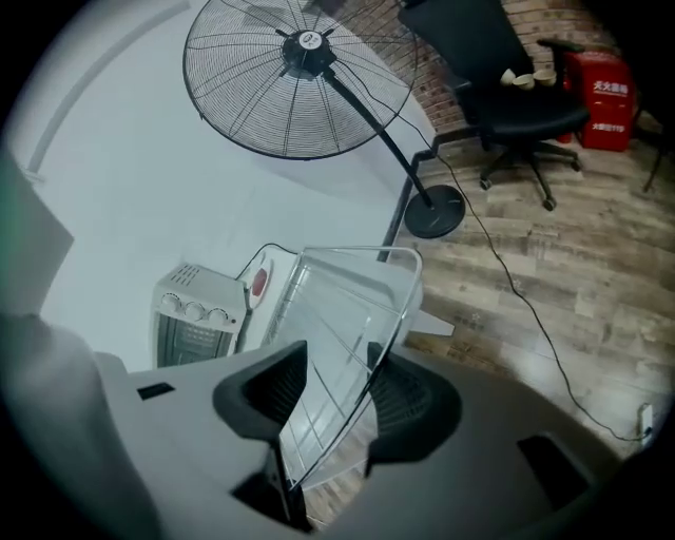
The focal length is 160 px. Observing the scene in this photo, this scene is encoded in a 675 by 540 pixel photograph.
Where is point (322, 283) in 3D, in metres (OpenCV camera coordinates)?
(-0.023, 0.020, 0.205)

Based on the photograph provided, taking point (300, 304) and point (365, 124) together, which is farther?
point (365, 124)

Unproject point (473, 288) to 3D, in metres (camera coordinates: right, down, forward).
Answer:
(0.624, 0.098, 0.614)

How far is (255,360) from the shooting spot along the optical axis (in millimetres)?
64

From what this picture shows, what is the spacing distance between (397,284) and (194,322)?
0.473 meters

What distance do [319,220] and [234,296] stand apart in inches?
19.36

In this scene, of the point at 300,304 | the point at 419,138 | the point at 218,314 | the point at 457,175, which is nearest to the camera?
the point at 300,304

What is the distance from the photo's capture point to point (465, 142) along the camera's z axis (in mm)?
809

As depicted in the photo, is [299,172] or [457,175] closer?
[299,172]

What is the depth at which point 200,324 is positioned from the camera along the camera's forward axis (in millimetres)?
320

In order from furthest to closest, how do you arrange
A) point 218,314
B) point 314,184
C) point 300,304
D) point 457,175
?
point 457,175
point 314,184
point 218,314
point 300,304

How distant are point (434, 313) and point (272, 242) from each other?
83.3 cm

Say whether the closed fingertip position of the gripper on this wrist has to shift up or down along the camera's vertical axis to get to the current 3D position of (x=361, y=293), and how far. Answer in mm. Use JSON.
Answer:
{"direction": "up", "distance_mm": 30}

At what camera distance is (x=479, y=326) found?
0.538 meters

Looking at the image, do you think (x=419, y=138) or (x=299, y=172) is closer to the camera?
(x=299, y=172)

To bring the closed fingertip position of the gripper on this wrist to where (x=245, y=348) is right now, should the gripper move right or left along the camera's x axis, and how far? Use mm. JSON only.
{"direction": "left", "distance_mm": 250}

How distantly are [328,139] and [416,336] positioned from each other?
3.126 ft

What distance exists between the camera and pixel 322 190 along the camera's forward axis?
71.6cm

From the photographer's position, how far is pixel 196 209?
1.483ft

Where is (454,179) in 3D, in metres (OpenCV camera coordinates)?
(0.751, -0.577, 0.834)

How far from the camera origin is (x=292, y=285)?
261 millimetres

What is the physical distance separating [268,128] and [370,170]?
2.058 feet

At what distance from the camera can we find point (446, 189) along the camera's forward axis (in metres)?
0.827

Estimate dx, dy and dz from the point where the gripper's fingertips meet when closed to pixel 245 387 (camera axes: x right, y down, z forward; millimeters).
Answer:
(-27, -9, -62)

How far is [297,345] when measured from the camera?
0.087m

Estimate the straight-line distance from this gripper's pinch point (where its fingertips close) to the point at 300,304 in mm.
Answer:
137

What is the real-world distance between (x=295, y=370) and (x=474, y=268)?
0.876 metres
